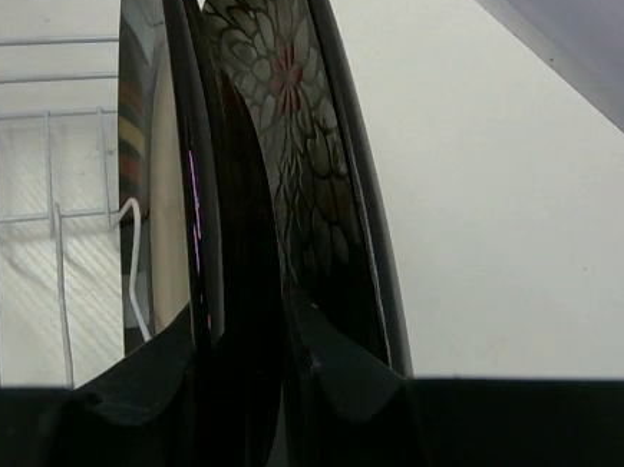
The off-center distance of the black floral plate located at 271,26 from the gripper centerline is 5 millimeters right.
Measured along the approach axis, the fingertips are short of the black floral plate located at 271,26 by 71 millimeters.
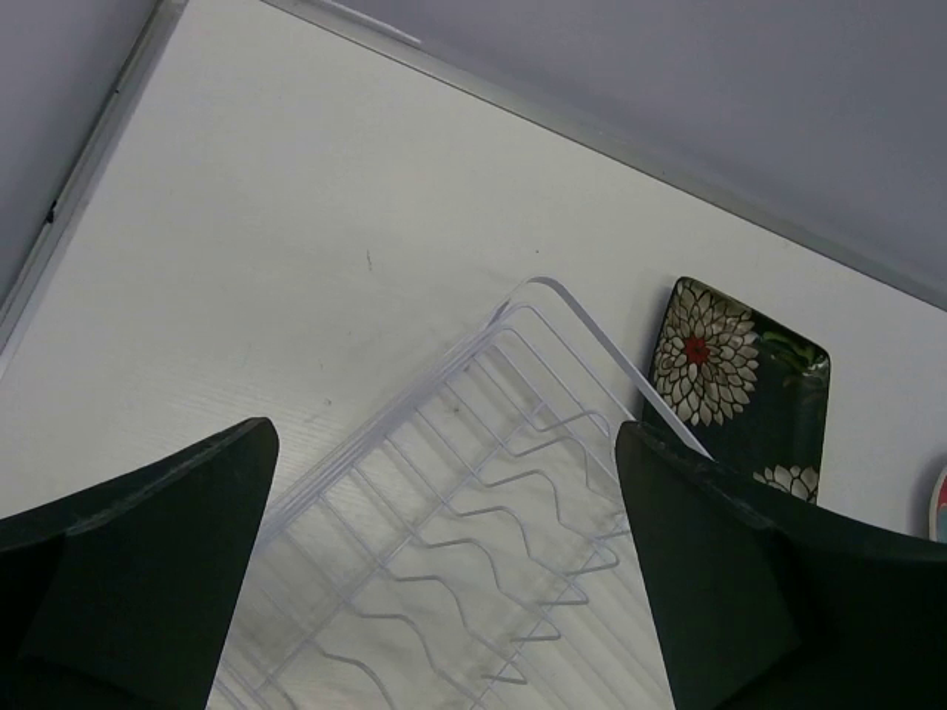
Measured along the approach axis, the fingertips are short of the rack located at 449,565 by 68 millimeters.
